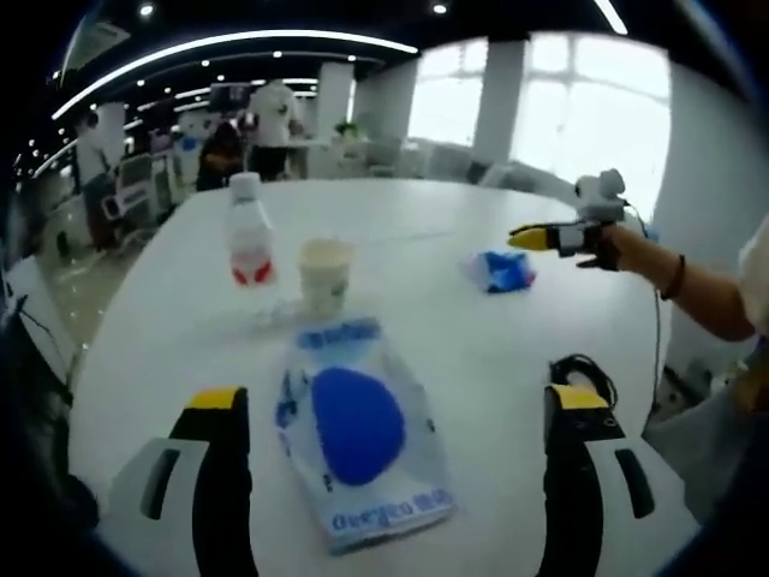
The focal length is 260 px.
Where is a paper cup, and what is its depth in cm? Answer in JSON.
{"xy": [325, 274], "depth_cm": 26.7}
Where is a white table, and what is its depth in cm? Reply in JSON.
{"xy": [481, 361], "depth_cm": 27.9}
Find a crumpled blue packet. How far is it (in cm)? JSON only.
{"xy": [502, 271], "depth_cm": 44.5}
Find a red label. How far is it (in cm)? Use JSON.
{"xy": [261, 274], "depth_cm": 24.2}
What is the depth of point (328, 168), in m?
2.747
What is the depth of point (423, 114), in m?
3.518
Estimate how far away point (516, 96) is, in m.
2.052
